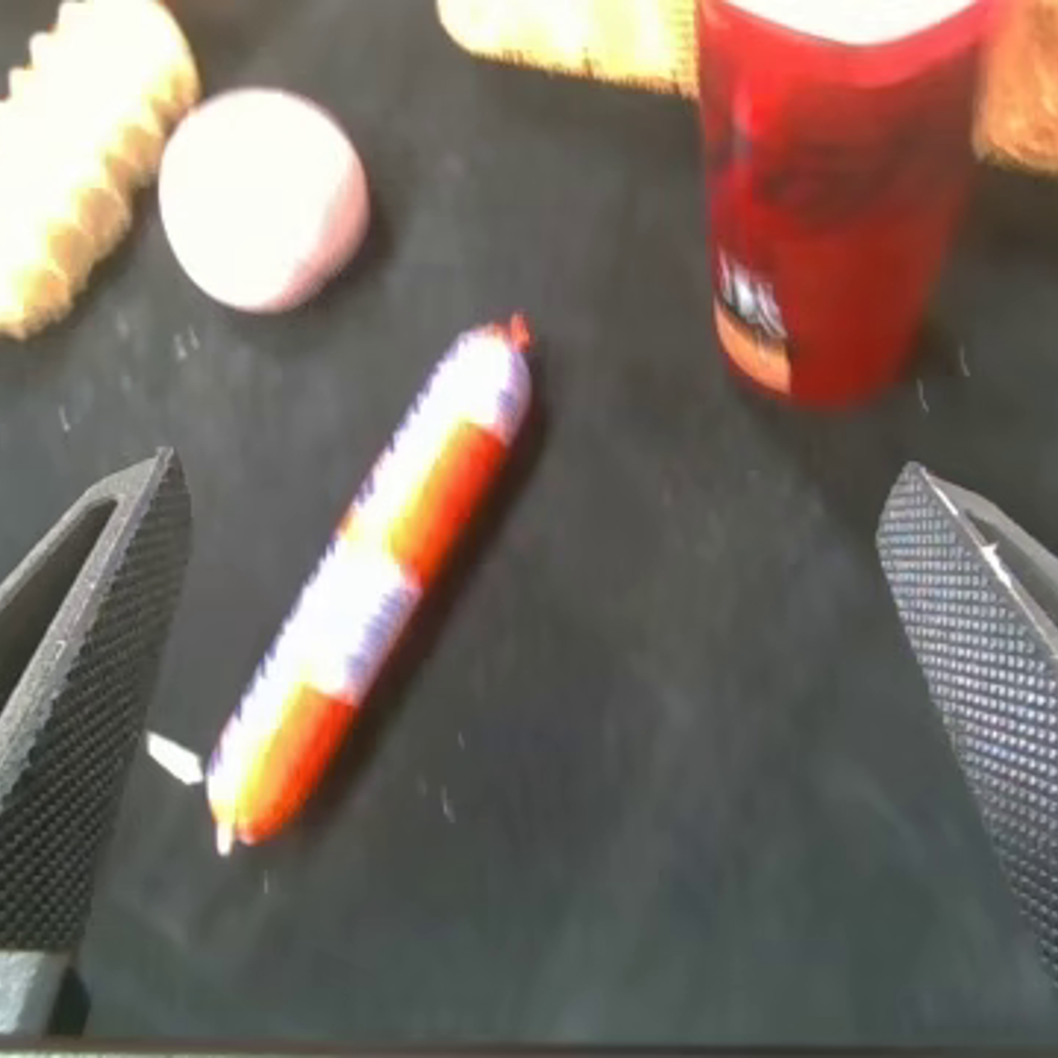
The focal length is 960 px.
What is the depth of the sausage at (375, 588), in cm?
28.9
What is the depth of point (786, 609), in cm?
26.5
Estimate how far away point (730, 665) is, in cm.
26.6
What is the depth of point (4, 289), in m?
0.35
